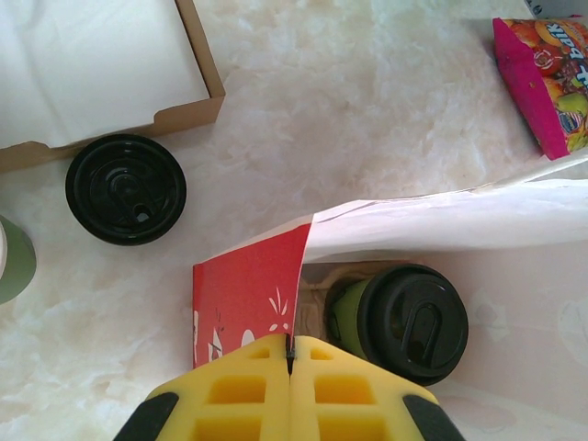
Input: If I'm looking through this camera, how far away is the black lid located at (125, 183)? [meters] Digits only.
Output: 0.303
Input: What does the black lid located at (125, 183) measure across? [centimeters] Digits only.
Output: 9.0
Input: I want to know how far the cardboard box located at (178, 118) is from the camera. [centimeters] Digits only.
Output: 31.5
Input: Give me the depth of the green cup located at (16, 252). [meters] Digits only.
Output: 0.234
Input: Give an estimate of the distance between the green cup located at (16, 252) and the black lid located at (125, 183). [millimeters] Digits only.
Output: 96
